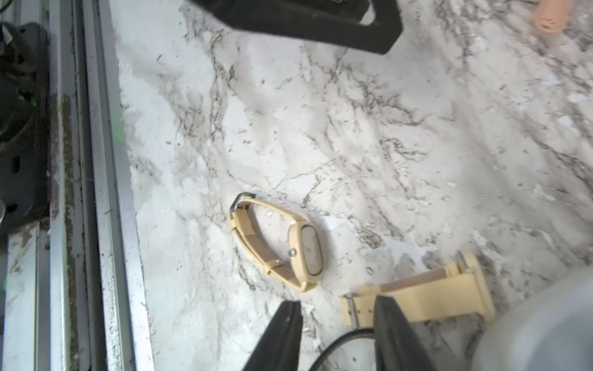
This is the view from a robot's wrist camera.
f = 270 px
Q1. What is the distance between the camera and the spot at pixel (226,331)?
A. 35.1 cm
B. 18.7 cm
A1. B. 18.7 cm

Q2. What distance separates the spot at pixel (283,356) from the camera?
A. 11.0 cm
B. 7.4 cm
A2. B. 7.4 cm

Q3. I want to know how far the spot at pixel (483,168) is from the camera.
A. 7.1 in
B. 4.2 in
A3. A. 7.1 in

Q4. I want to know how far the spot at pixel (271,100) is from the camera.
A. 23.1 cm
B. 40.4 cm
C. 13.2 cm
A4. A. 23.1 cm

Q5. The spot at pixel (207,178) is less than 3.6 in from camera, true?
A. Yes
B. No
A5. B. No

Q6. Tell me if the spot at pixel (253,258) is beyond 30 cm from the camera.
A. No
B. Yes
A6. A. No

